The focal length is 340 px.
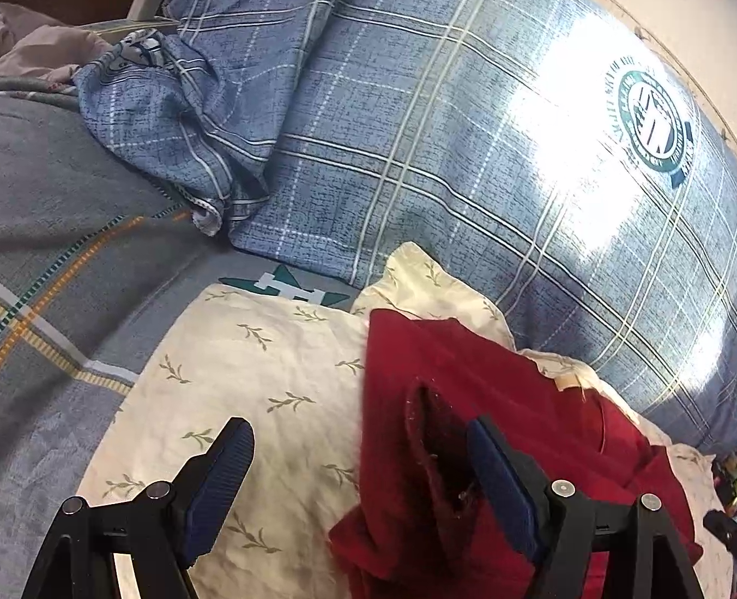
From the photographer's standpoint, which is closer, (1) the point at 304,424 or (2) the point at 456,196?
(1) the point at 304,424

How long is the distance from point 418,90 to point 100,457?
0.391 m

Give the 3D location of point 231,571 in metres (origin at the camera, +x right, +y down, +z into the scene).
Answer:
(-0.065, 0.127, 0.112)

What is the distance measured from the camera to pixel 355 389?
0.225 meters

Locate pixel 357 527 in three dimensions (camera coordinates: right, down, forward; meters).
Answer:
(-0.005, 0.116, 0.144)

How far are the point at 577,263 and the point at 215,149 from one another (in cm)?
39.0

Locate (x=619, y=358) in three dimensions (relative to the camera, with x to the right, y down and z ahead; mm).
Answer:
(331, 69, 350)

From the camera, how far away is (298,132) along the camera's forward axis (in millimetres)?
306

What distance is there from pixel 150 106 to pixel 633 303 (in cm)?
55.7

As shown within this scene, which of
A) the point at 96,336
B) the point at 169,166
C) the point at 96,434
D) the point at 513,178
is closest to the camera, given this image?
the point at 96,434

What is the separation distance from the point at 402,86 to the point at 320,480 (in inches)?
13.50

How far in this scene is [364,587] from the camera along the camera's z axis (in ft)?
0.403

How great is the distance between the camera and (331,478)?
0.170 metres

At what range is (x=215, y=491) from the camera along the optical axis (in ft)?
0.239

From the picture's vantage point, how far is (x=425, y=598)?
11.8 cm

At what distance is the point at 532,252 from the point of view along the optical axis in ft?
1.057

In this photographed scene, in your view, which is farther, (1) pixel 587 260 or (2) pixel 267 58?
(1) pixel 587 260

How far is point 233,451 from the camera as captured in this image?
0.090 meters

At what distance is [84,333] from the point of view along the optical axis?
0.171m

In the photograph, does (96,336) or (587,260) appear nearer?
(96,336)

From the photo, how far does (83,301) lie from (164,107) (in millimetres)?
179

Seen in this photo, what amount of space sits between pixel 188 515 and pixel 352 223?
30.8 cm

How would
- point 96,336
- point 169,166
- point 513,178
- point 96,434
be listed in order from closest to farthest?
point 96,434 → point 96,336 → point 169,166 → point 513,178
